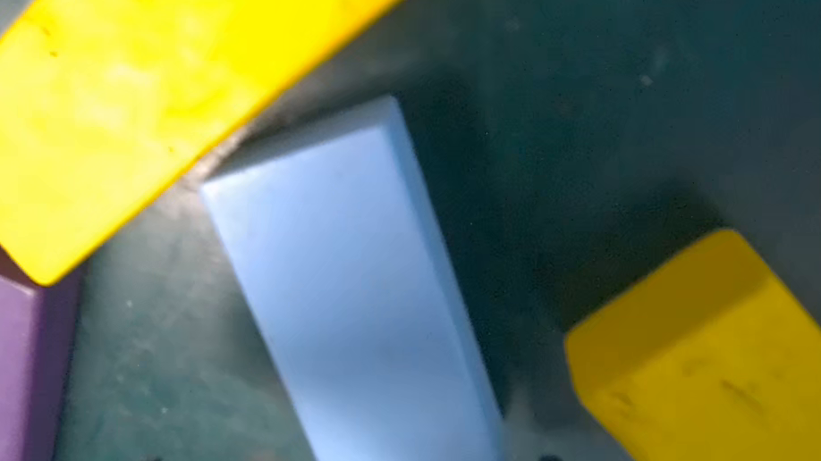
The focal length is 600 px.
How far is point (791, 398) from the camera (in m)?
0.080
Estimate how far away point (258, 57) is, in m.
0.078
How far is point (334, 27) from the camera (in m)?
0.075
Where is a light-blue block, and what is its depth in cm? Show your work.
Position in the image: (317, 202)
Edge pixels: (271, 355), (459, 293)
Size in pixels = sqrt((459 - 271)^2 + (355 - 293)^2) = 198 px
Physical size: about 2.9 cm
Depth = focal length * physical size / size in pixels = 600 * 2.9 / 198 = 8.8 cm
